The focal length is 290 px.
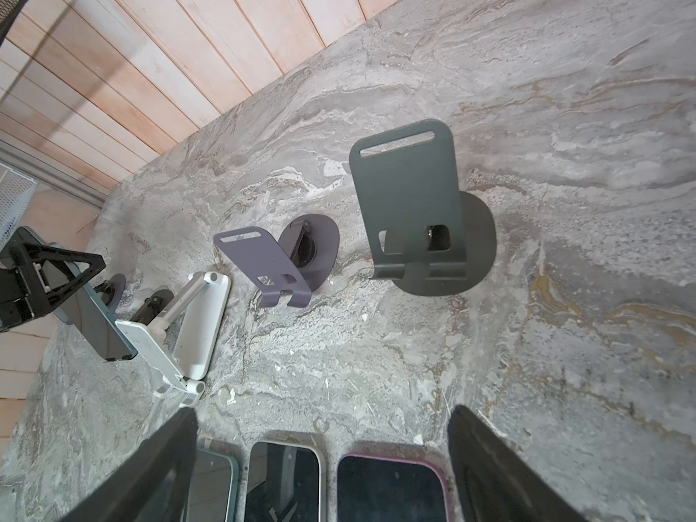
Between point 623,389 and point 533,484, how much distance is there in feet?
0.455

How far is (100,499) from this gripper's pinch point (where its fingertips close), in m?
0.058

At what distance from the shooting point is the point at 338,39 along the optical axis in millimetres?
407

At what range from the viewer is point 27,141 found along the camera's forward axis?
567mm

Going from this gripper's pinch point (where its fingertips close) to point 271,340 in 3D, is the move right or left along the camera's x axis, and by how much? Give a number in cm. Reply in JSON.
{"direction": "left", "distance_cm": 6.5}

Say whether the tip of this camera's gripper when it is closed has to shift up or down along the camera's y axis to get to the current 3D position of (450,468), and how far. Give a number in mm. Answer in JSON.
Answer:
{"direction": "down", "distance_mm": 67}

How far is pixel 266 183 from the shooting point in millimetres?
372

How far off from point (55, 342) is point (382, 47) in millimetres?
762

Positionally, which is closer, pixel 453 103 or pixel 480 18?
pixel 453 103

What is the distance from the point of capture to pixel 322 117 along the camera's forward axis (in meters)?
0.363

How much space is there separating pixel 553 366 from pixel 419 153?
0.136 meters

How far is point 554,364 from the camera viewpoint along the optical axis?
179 mm

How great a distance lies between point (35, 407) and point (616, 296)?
804 millimetres

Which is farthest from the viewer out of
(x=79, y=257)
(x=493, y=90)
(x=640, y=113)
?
(x=79, y=257)

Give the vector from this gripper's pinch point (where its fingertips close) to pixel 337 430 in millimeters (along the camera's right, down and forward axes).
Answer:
(1, 70, 126)

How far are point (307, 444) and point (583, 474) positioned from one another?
167mm

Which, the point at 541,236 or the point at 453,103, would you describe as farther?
the point at 453,103

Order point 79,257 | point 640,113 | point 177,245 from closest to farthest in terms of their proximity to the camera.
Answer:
point 640,113
point 79,257
point 177,245

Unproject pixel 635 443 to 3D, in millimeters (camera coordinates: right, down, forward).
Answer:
(136, 81, 155)

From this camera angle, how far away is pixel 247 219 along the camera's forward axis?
1.200 feet

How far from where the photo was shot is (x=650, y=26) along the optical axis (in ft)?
0.718

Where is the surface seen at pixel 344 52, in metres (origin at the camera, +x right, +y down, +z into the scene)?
(-0.006, -0.263, 0.388)

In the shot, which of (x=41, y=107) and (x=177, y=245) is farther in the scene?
(x=41, y=107)

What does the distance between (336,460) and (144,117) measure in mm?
626

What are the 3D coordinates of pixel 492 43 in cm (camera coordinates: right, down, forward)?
(13.1, -18.7, 27.8)

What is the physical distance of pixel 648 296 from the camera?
6.75 inches

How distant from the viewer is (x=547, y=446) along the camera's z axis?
168mm
